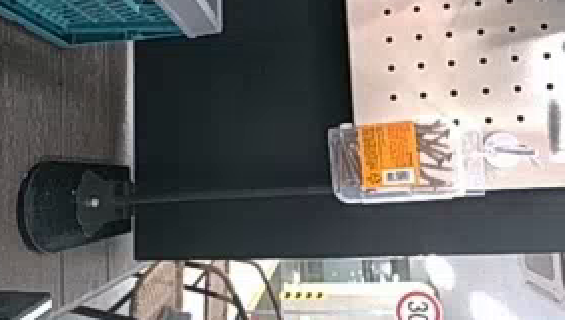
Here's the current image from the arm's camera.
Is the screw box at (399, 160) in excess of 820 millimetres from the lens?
Nope
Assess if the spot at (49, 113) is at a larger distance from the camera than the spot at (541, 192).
Nope
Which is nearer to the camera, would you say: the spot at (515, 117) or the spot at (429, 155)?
spot at (429, 155)
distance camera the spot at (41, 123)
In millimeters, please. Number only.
361
